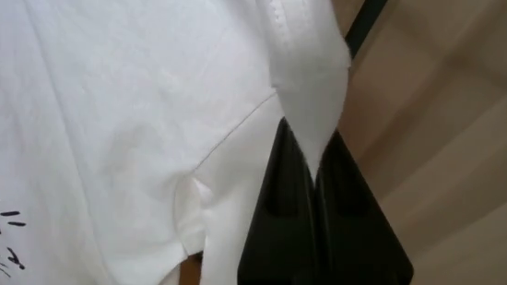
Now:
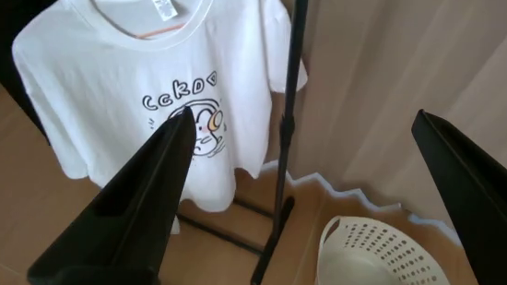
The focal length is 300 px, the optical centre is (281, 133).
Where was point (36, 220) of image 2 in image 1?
out of view
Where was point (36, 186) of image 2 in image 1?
out of view
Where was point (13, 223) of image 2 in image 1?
out of view
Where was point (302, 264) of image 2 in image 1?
out of view
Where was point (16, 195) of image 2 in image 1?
out of view
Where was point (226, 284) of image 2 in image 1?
out of view
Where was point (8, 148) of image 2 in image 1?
out of view
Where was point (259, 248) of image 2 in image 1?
out of view
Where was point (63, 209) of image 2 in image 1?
out of view
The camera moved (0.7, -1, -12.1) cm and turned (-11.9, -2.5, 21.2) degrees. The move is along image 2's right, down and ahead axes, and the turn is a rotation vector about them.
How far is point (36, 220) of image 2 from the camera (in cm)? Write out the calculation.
Match in image 1: out of view, so can't triangulate
Estimated depth ≈ 114.8 cm
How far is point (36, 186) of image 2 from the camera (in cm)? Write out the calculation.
Match in image 1: out of view, so can't triangulate
Estimated depth ≈ 121.5 cm
